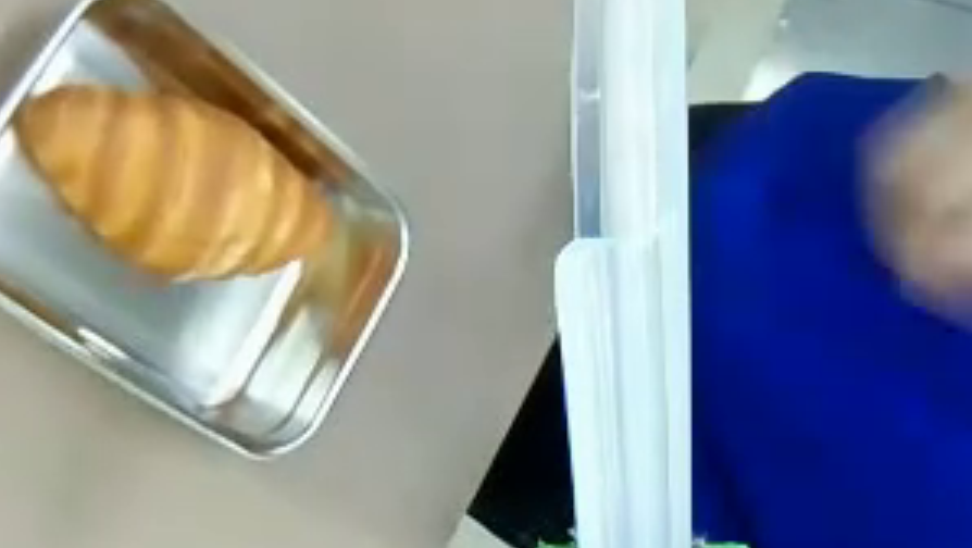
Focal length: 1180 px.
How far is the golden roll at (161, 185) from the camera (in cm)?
46.1
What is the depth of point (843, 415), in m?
0.578
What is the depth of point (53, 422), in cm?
44.8
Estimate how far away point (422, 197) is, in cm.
58.1
